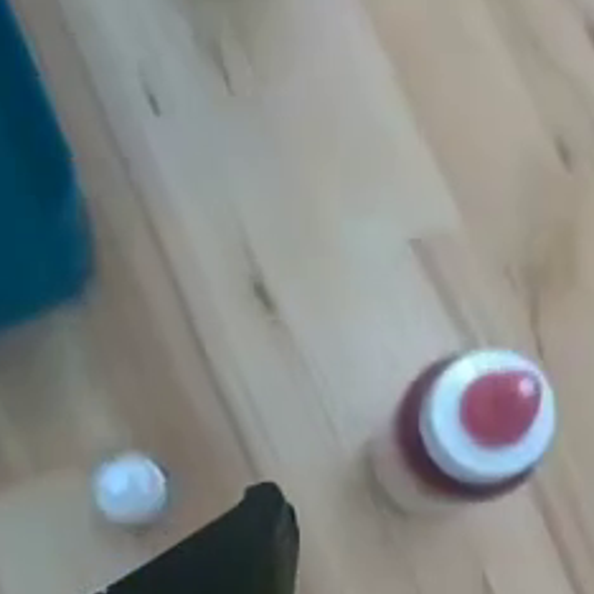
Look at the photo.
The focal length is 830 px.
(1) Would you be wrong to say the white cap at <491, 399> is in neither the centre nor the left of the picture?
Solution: no
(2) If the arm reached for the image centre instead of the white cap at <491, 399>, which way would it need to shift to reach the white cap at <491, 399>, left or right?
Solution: right
